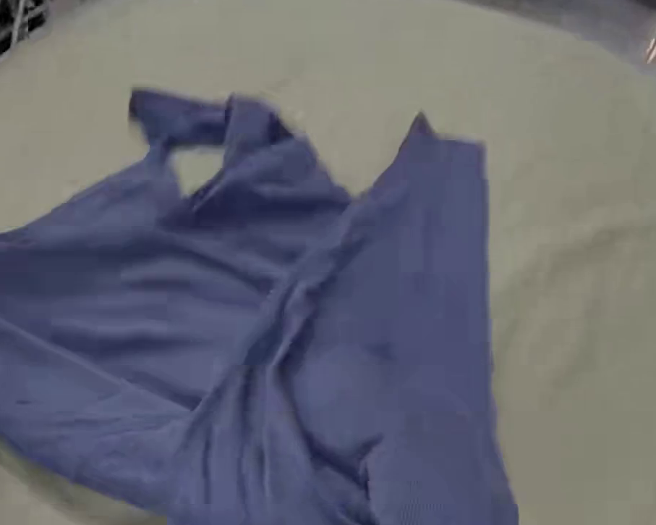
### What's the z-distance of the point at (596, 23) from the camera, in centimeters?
310.3 cm

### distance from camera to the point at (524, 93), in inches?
20.3 in

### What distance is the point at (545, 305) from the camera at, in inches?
10.9 in

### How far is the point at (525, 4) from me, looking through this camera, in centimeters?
301.2 cm

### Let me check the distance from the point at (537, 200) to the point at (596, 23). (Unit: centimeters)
428.1 cm

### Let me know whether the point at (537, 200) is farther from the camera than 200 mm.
Yes

